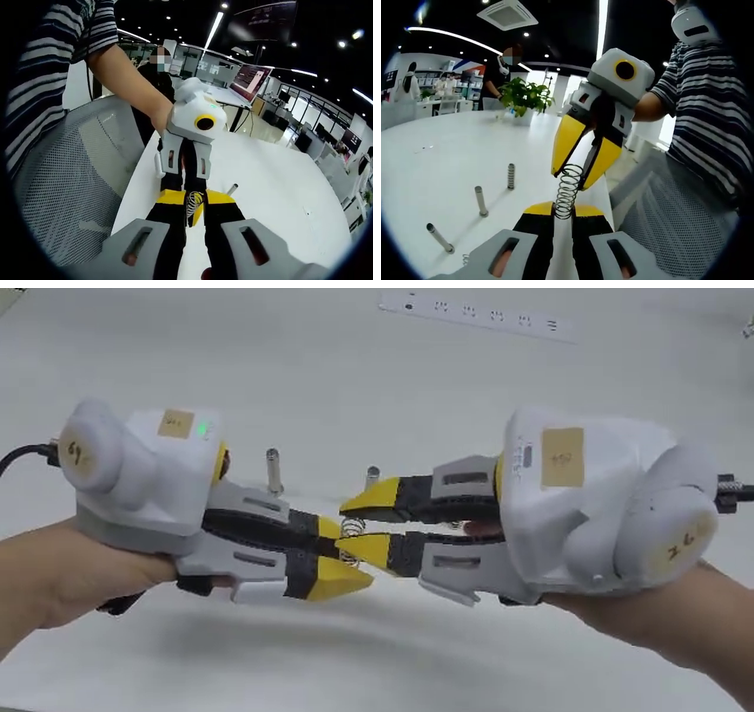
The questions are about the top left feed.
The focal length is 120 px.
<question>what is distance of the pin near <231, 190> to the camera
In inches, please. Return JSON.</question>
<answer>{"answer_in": 9.7}</answer>
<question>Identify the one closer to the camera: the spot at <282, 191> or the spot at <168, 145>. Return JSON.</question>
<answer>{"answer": "spot at <168, 145>"}</answer>
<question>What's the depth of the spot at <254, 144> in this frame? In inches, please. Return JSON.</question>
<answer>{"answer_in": 22.6}</answer>
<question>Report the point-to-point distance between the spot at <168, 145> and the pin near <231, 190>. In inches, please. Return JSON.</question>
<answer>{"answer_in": 6.9}</answer>
